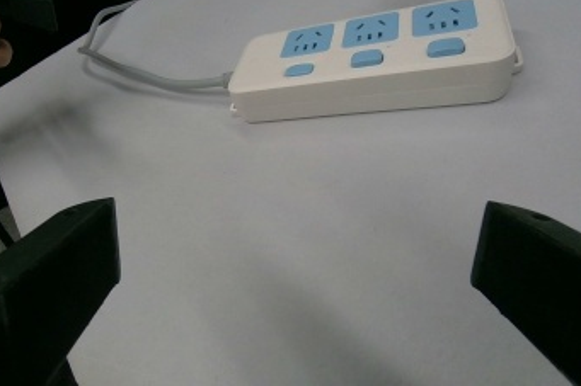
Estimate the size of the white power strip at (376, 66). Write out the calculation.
Physical span: about 15.6 cm
Opposite edges: (231, 92), (513, 43)
Span in pixels = sqrt((513 - 231)^2 + (92 - 43)^2) = 286 px
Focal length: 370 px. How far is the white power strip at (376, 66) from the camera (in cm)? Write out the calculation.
Distance from the camera = focal length * physical span / span in pixels = 370 * 15.6 / 286 = 20.2 cm
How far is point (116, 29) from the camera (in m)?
0.464
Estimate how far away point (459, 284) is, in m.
0.149
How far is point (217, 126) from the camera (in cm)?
27.0
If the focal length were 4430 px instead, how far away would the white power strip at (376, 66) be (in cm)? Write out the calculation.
Distance from the camera = focal length * physical span / span in pixels = 4430 * 15.6 / 286 = 241.6 cm
